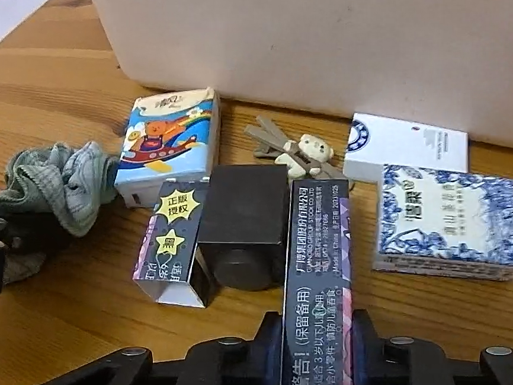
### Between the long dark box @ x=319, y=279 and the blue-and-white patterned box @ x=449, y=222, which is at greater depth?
blue-and-white patterned box

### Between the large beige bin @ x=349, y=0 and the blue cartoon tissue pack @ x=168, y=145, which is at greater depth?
blue cartoon tissue pack

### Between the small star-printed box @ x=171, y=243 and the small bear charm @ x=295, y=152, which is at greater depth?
small bear charm

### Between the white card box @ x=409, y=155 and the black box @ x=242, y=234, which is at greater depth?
white card box

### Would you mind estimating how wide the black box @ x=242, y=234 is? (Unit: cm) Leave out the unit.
3.4

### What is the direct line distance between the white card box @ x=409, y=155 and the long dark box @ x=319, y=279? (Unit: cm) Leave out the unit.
9.7

